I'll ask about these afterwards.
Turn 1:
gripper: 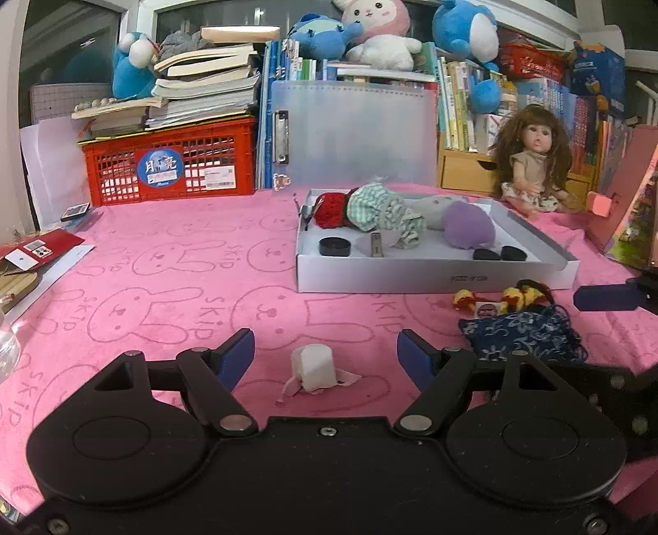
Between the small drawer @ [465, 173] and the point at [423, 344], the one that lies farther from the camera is the small drawer @ [465, 173].
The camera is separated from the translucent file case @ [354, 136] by 0.532 metres.
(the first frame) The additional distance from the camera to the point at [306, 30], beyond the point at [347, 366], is 0.324 metres.
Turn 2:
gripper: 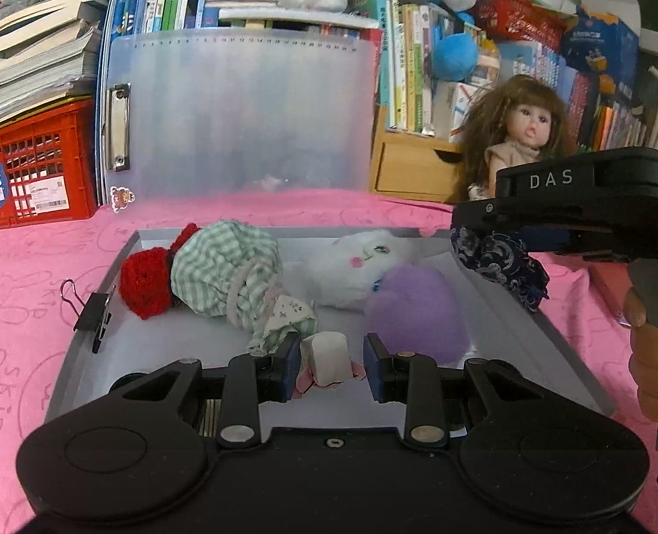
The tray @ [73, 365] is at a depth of 0.124 metres.
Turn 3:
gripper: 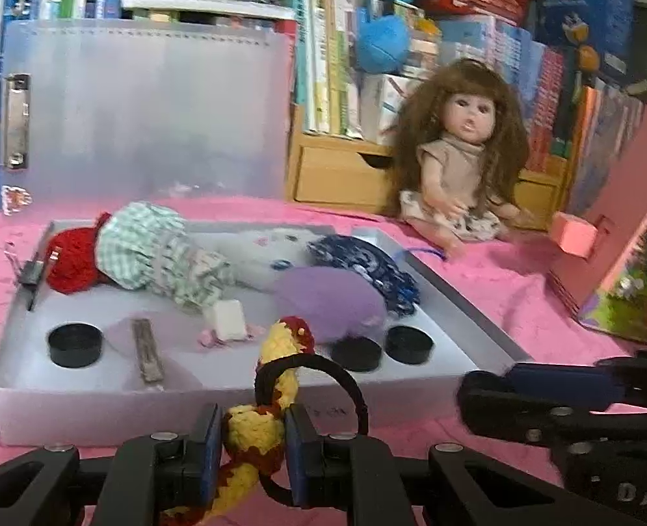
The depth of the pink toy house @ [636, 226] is 0.388 metres.
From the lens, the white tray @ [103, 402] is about 0.181 metres away.
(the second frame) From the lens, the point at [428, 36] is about 0.380 metres away.
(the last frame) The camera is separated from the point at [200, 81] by 0.489 metres.
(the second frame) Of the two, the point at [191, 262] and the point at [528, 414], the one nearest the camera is the point at [528, 414].
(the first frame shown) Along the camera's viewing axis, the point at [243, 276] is 0.276 metres out.
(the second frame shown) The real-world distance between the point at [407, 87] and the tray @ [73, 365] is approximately 0.507 metres.
